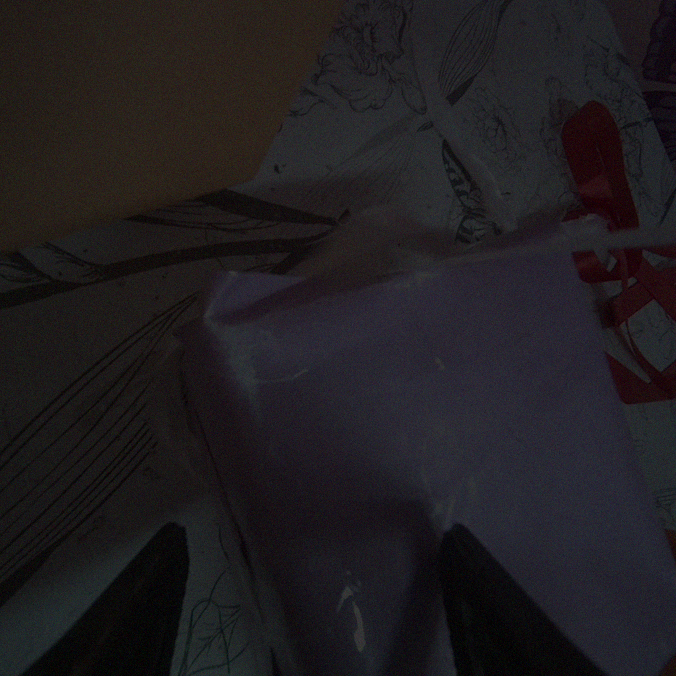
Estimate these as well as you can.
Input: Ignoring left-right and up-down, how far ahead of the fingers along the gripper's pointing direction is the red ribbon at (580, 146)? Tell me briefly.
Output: Close to 27.2 cm.
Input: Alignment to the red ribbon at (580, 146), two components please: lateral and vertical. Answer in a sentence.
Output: Adjust 21.4 cm to the right and 7.6 cm up.
